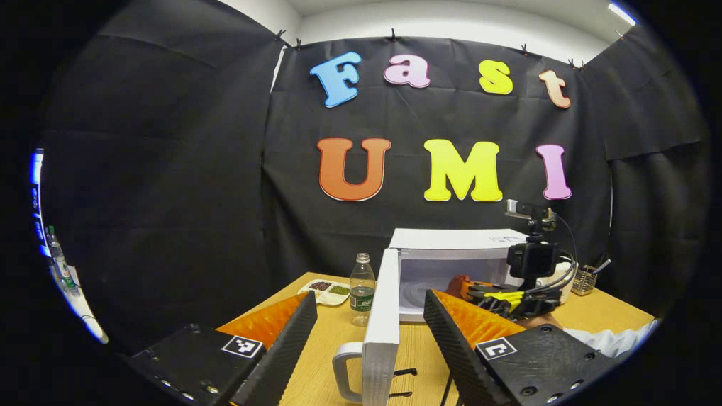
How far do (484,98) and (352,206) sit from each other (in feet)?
2.75

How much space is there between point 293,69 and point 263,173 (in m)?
0.65

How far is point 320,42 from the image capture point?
0.97 metres

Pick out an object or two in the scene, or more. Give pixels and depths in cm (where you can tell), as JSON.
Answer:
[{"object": "divided dish", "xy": [323, 289], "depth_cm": 67.7}, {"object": "water bottle", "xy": [361, 287]}, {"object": "door", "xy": [381, 340], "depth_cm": 14.2}, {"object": "microwave", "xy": [452, 247], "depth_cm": 45.3}]

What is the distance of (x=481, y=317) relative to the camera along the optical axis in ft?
0.33

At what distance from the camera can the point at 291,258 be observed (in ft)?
3.14

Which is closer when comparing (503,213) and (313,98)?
(503,213)

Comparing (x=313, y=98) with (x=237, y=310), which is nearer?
(x=237, y=310)

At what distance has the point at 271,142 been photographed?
0.94m

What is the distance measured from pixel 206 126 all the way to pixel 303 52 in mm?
739

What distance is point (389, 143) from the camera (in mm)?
919

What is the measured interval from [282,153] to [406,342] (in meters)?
0.92

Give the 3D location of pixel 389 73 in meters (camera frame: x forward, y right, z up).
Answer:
(0.929, 0.124, 0.714)

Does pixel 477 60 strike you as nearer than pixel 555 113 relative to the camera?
No

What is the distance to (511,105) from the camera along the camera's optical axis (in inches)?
32.18

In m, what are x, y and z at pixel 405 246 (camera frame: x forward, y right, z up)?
(0.480, 0.096, -0.108)

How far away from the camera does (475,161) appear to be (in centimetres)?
85.6

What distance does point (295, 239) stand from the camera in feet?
3.15
